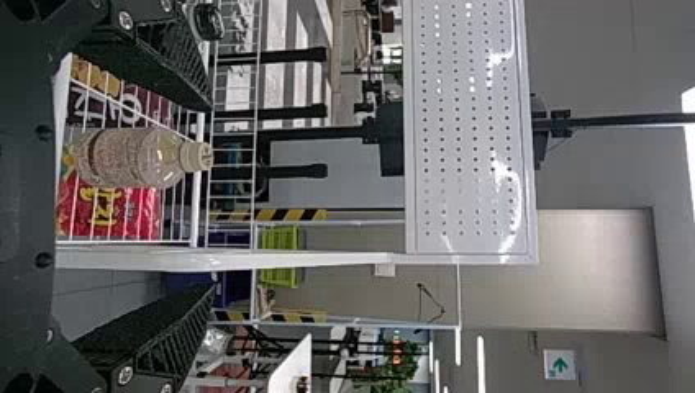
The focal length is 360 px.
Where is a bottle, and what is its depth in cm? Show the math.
Pixel: (127, 158)
Endpoints: (76, 158), (212, 158)
Size in the image = 212 - 76 = 136 px
True size: about 13.5 cm
Distance = focal length * true size / size in the image = 360 * 13.5 / 136 = 35.7 cm
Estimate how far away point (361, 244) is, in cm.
220.1
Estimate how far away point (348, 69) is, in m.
7.640
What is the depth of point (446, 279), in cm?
209.6
